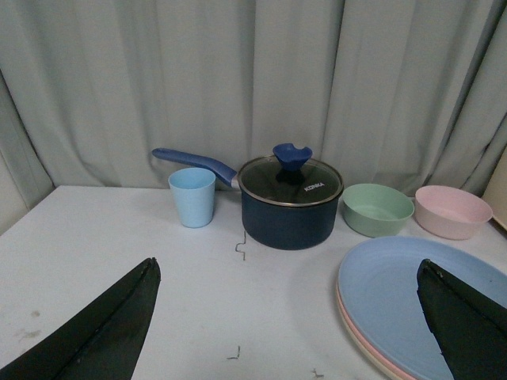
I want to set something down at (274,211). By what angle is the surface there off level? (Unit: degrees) 80
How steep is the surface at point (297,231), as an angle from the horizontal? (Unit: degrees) 84
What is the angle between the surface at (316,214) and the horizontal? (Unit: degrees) 82
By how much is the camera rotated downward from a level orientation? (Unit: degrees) 29
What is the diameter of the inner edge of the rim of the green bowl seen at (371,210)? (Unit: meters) 0.114
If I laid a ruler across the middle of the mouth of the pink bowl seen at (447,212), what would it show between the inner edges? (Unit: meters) 0.115
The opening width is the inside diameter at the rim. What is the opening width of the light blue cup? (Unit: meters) 0.068
